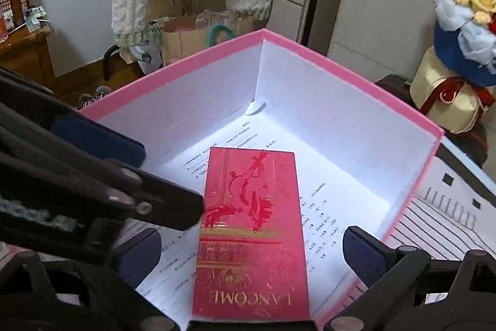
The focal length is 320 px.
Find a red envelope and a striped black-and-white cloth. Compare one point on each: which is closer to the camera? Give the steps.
Red envelope: pixel (251, 240), depth ≈ 27.1 cm
Striped black-and-white cloth: pixel (484, 219), depth ≈ 32.7 cm
Comparison: 27.1 < 32.7
Answer: red envelope
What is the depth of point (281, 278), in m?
0.250
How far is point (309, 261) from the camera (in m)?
0.266
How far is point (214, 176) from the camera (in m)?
0.317
